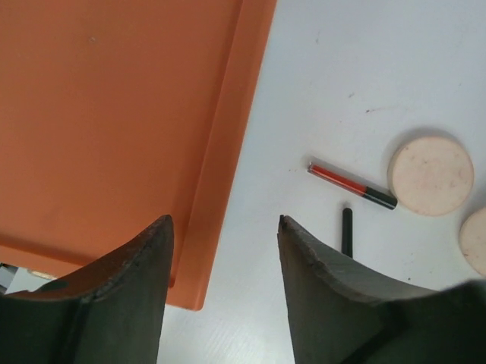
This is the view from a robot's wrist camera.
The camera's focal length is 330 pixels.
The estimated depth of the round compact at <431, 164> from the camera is 35.3 centimeters.
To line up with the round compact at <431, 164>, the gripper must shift right.
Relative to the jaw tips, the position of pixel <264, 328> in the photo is lower.
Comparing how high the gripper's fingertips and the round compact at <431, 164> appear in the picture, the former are lower.
